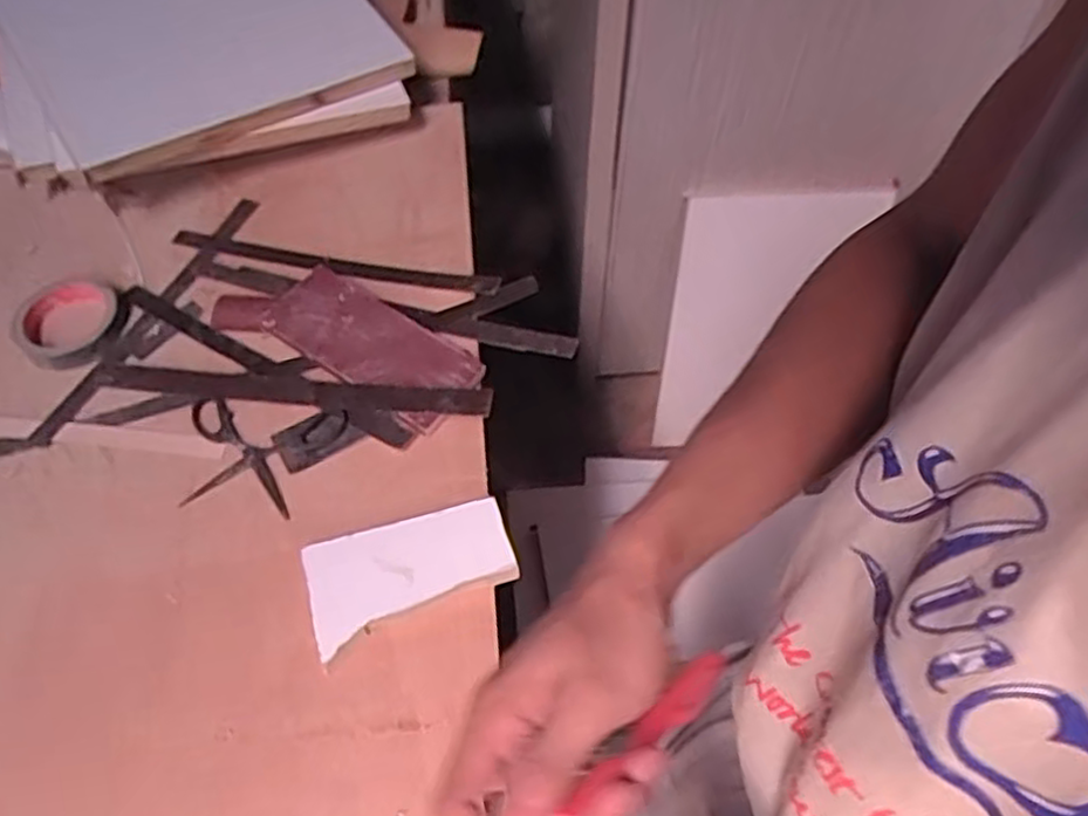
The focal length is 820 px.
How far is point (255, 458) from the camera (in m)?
0.638
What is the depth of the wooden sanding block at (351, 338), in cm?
69.0
